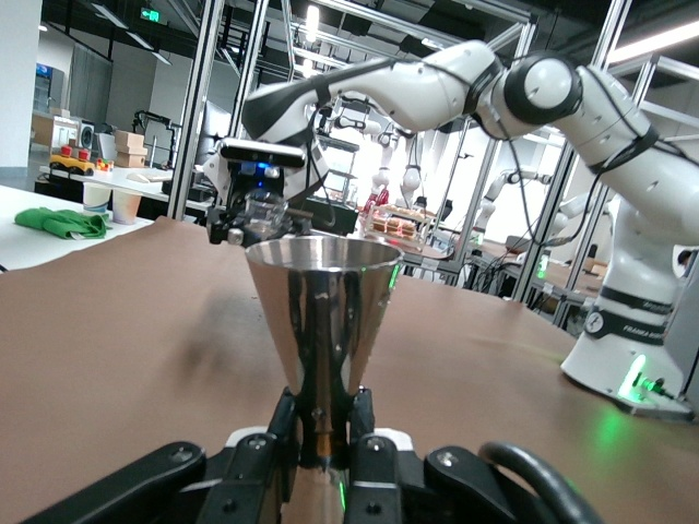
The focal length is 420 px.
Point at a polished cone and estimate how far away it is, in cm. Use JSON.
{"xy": [323, 286], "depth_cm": 10.7}
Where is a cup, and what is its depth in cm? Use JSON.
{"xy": [127, 199], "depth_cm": 114.3}
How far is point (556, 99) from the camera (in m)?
0.602
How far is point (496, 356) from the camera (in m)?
0.825
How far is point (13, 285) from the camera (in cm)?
58.5
